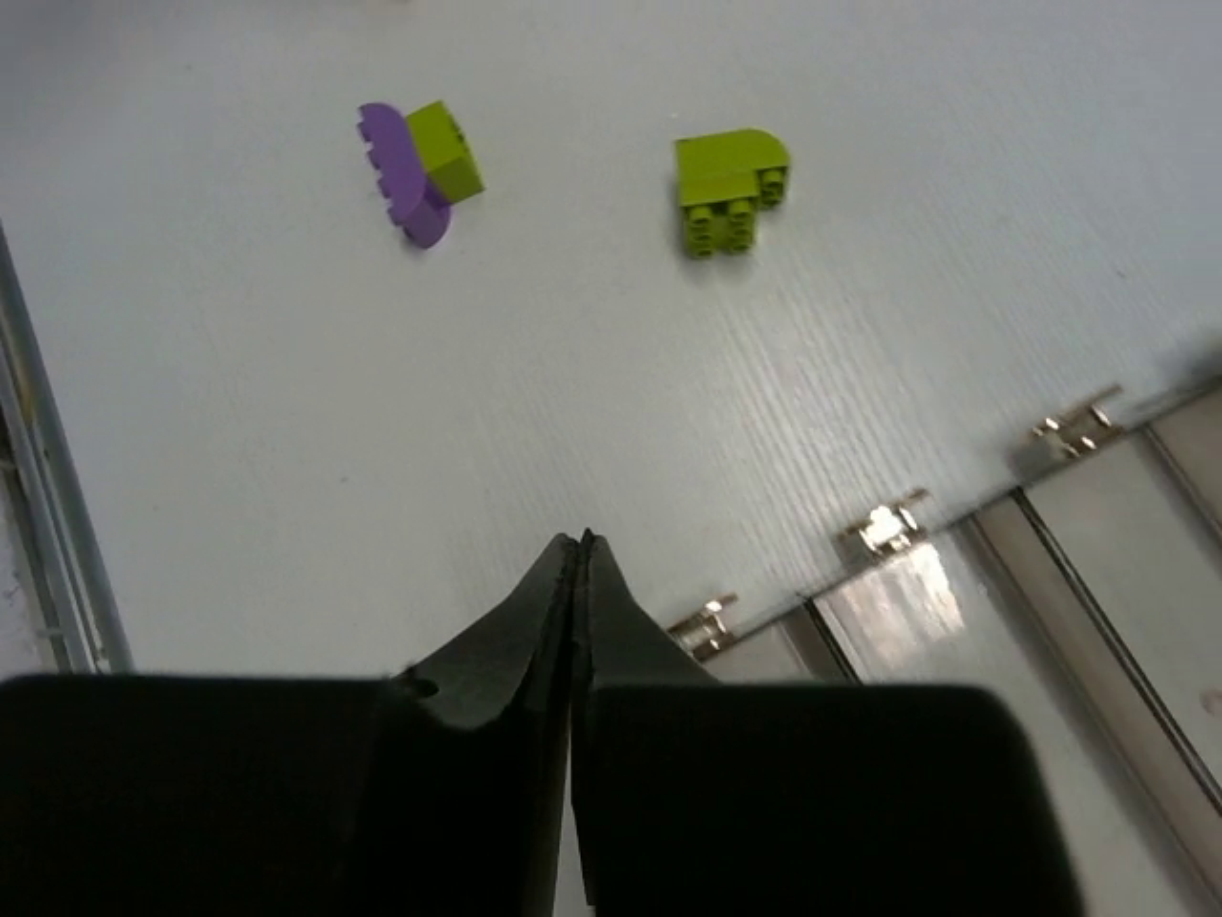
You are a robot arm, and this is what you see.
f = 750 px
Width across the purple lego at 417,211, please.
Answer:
2.2 centimeters
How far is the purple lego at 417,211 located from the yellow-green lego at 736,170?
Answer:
14.4 centimeters
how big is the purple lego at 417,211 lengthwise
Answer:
6.9 centimeters
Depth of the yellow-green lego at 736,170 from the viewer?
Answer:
30.4 centimeters
